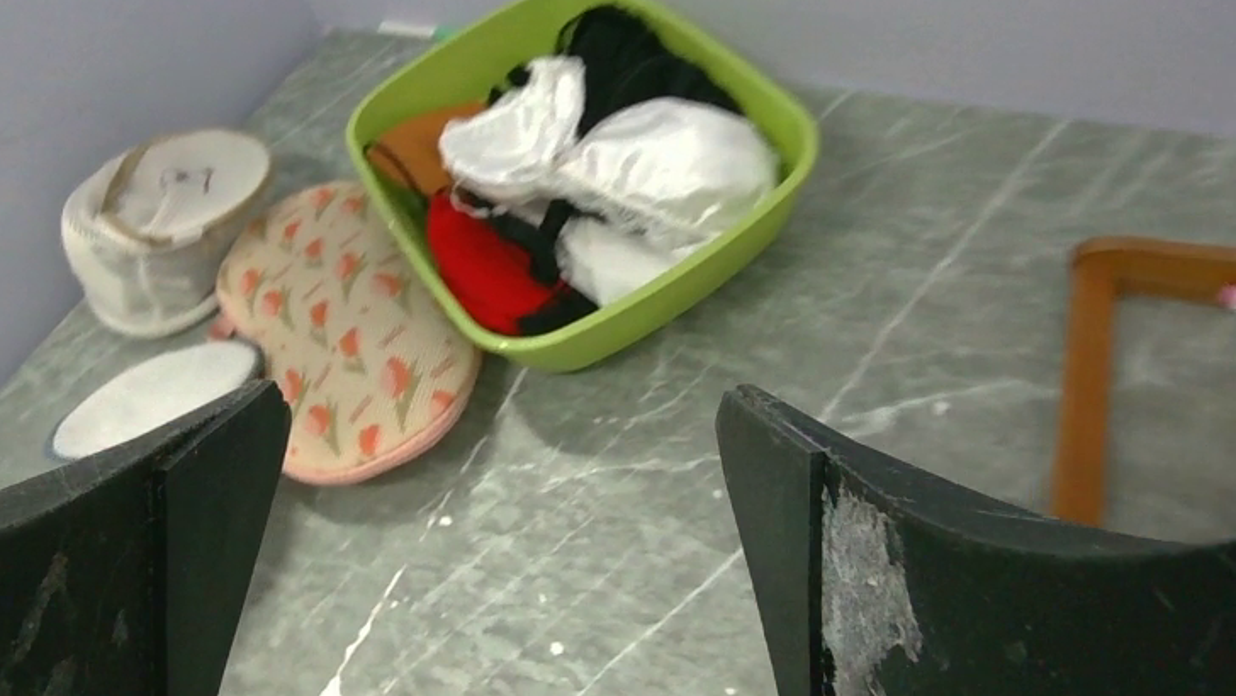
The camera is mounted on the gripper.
Prompt: If I flick the laundry bag at <158, 213> sideways toward whichever left-or-right border of the image is closest, does it go right or left?
Response: left

Prompt: Would you be wrong to say the laundry bag at <158, 213> is in neither the centre nor the right of the picture?
Response: no

